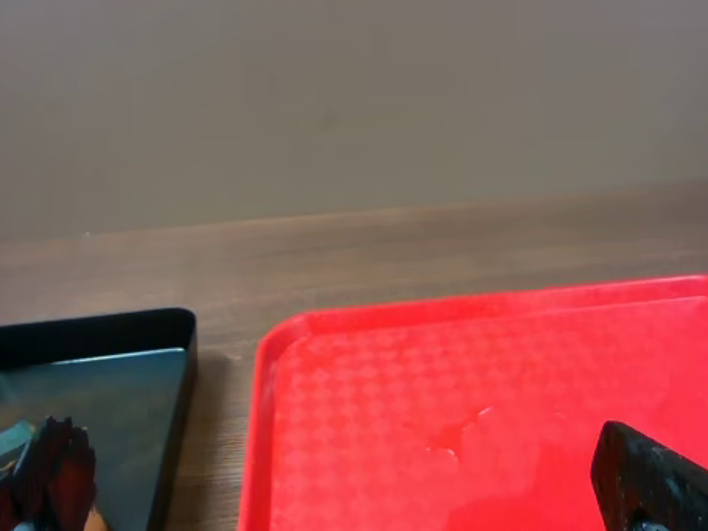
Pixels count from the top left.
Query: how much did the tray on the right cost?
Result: can't tell from the photo
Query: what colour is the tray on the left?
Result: black or very dark grey
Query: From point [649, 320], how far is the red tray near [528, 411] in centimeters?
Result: approx. 15.0 cm
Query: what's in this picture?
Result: a red textured tray and a dark tray sit side by side on a wooden surface against a plain wall, with dark gripper tips poking in at the bottom.
